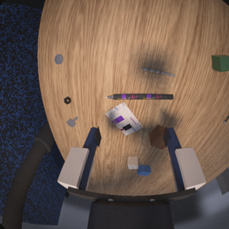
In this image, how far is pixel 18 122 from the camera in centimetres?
35.7

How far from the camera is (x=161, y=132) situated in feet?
0.728

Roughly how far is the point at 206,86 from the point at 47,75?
1.253 feet

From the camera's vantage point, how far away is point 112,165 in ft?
1.251

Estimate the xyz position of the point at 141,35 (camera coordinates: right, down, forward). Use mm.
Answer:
(42, -143, 147)

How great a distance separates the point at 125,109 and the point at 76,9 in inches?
9.82

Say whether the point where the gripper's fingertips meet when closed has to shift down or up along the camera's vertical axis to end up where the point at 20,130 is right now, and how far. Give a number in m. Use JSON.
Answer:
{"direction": "down", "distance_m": 0.049}

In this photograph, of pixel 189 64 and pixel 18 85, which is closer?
pixel 189 64

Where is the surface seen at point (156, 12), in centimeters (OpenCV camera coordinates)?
(6.7, -18.8, 11.5)

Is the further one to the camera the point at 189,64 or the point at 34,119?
the point at 34,119

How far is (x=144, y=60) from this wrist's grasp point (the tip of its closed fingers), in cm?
13.3

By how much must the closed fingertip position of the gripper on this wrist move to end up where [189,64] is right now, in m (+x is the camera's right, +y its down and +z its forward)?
(0.125, -0.130, 0.011)

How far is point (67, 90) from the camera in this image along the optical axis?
22.8 cm

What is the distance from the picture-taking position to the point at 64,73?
0.205 m

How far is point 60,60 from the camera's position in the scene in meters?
0.189

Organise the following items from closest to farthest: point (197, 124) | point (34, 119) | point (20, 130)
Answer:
point (197, 124), point (20, 130), point (34, 119)

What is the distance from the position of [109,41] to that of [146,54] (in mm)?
73

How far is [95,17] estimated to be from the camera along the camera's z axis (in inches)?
5.34

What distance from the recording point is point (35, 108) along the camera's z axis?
481mm

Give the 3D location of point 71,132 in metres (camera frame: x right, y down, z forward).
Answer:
(-0.133, 0.053, 0.302)

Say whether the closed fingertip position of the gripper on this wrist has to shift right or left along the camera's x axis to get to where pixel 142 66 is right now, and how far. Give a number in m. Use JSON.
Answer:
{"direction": "right", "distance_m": 0.027}

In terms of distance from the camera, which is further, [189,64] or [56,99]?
[56,99]

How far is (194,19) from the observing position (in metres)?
0.100

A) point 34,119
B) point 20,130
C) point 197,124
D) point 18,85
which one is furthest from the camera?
point 34,119

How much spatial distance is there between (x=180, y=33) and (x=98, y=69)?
0.179 meters

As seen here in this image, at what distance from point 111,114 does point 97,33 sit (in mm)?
178

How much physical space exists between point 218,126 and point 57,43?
1.669 feet
